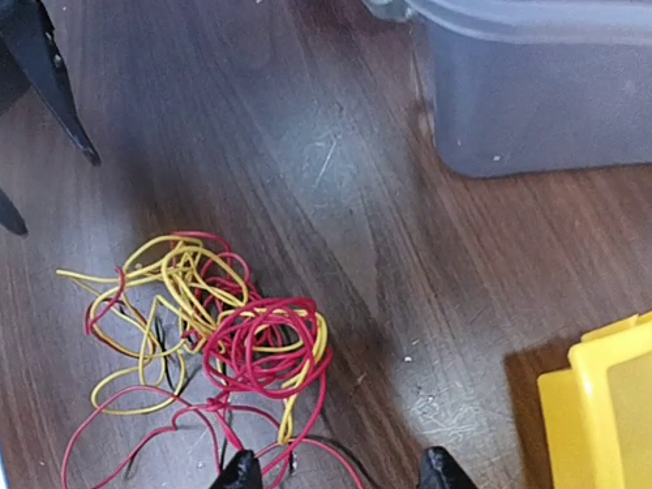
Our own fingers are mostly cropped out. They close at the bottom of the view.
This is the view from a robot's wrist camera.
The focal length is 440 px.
<question>So is the yellow bin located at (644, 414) left of the fingers, or right of them?</question>
<answer>right</answer>
